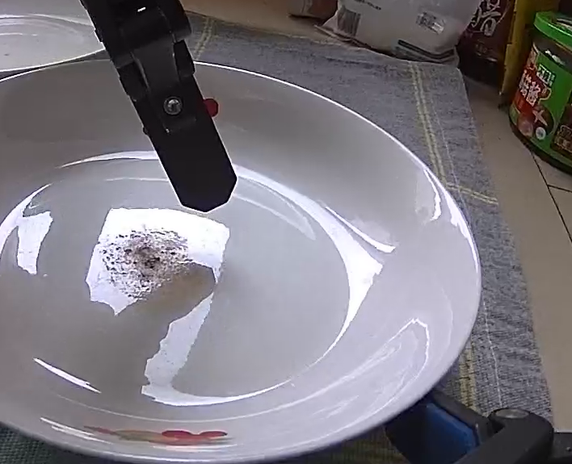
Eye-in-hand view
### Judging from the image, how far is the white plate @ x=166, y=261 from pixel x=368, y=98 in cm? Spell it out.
twenty-three centimetres

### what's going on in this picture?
a black gripper finger hangs over a shiny white dish with a small patch of dark specks in it, on a grey cloth with a can and some packages in the background.

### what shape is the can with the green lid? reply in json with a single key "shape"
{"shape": "cylinder"}

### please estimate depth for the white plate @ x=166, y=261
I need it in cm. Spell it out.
sixteen centimetres

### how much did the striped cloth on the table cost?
the photo doesn't show what the cloth cost, so i can't tell.

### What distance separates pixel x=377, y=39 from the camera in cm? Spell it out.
forty-one centimetres

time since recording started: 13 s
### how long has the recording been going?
it's been going for 13 seconds.

